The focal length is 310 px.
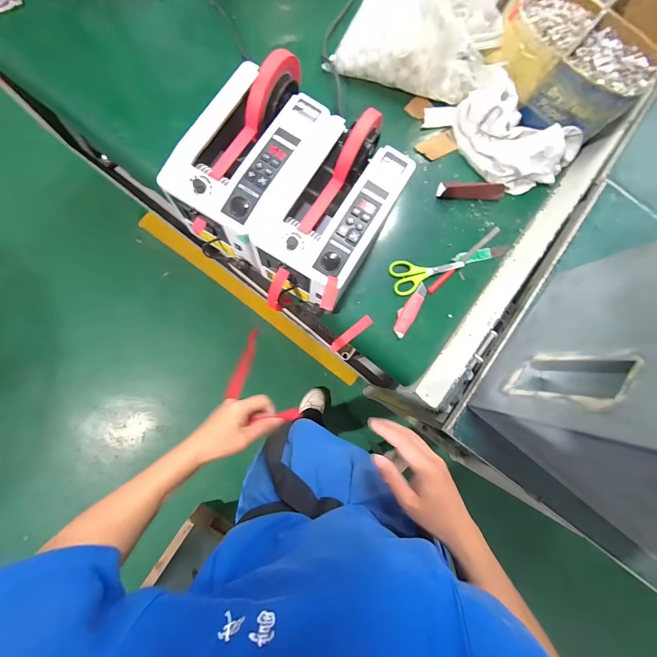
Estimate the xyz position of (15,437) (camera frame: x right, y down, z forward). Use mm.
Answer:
(-1134, 396, 1115)

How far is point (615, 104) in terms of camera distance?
502 millimetres

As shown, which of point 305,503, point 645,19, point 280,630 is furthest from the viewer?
point 645,19

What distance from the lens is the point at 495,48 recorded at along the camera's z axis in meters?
0.527

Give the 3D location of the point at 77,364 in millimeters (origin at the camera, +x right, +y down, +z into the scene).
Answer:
(-1005, 142, 1232)

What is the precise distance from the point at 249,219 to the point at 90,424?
1.214 metres

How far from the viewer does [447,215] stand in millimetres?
570

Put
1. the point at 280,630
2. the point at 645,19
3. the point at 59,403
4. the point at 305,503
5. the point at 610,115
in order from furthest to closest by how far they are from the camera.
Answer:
the point at 59,403 > the point at 645,19 > the point at 610,115 > the point at 305,503 > the point at 280,630

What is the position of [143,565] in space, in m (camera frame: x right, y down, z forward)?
(-0.631, 0.807, 1.047)

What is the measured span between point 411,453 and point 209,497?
3.692ft

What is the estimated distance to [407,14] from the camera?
19.47 inches

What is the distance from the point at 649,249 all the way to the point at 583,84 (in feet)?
0.998

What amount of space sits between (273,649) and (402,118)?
731mm

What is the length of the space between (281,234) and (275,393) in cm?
93.1

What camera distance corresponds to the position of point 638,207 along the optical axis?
602 millimetres

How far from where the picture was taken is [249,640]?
16.9 centimetres

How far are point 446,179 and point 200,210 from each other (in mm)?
450

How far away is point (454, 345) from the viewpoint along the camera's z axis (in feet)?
1.721

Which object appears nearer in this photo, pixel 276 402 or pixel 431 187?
pixel 431 187

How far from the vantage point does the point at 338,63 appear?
0.563 m

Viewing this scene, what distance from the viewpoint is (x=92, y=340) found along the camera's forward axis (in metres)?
1.263

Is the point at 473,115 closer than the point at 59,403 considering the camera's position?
Yes
